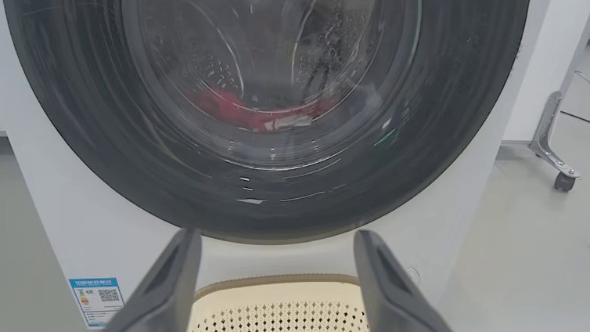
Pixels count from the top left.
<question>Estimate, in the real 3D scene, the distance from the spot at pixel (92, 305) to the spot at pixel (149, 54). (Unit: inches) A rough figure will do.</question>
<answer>14 inches.</answer>
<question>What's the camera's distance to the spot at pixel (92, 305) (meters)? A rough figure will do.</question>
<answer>0.52 meters.</answer>
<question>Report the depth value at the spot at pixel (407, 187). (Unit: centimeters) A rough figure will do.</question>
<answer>42 centimeters.</answer>
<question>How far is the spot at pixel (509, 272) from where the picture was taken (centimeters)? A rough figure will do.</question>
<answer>74 centimeters.</answer>
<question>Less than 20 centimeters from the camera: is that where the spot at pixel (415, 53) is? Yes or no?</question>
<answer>No.</answer>
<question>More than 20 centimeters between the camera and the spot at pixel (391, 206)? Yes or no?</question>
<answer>Yes.</answer>
